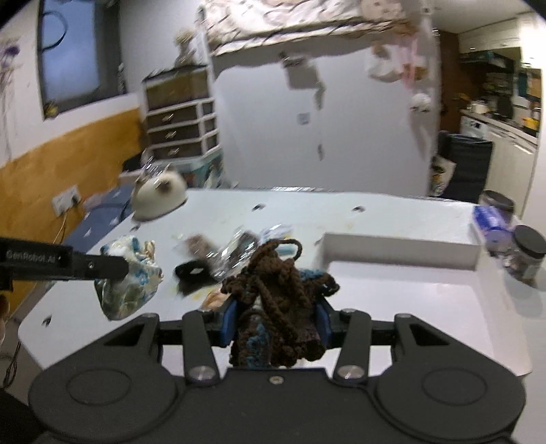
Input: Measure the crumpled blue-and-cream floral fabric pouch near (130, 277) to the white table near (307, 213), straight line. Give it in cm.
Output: About 49.5 cm.
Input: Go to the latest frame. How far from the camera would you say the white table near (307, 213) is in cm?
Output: About 62.4 cm.
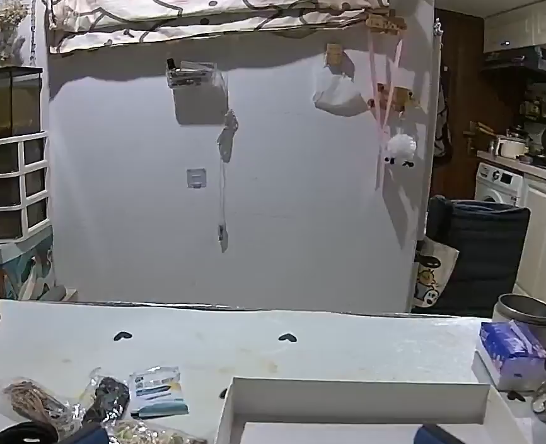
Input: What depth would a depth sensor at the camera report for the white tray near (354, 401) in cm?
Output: About 51.6 cm.
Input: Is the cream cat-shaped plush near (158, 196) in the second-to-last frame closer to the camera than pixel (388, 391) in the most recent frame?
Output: No.
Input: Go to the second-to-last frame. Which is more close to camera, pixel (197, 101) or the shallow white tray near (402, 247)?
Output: The shallow white tray near (402, 247).
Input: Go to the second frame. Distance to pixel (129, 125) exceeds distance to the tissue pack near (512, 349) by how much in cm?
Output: About 76.1 cm.
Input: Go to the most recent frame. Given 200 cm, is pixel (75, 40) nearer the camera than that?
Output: Yes.
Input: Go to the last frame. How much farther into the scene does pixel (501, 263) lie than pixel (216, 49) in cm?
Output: About 20.9 cm.
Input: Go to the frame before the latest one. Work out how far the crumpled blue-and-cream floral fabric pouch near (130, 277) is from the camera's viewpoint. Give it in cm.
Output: About 17.4 cm.
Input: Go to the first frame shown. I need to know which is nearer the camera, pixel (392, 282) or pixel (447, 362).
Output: Pixel (447, 362).
